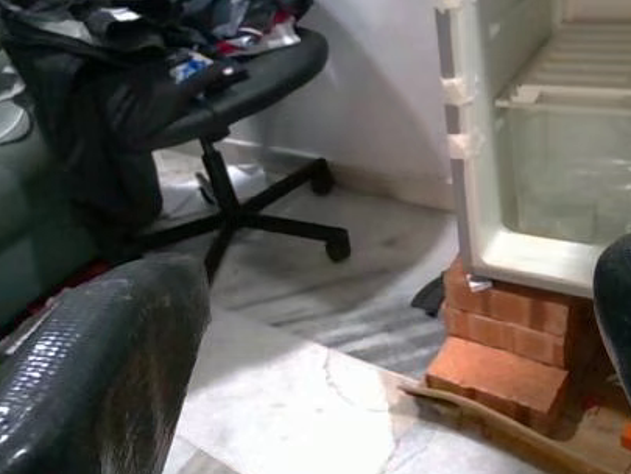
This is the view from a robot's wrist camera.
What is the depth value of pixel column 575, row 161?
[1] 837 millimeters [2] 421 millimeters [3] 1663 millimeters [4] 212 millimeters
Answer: [1] 837 millimeters
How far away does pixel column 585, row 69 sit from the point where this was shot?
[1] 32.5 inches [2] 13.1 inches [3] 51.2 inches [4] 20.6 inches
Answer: [1] 32.5 inches
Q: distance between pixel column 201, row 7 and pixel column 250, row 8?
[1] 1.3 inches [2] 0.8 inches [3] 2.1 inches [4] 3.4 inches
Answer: [4] 3.4 inches
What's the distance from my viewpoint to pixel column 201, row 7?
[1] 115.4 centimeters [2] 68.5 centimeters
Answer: [1] 115.4 centimeters
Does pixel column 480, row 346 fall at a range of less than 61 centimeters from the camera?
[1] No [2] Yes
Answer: [1] No
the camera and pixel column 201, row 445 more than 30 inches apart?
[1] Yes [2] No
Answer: [1] Yes
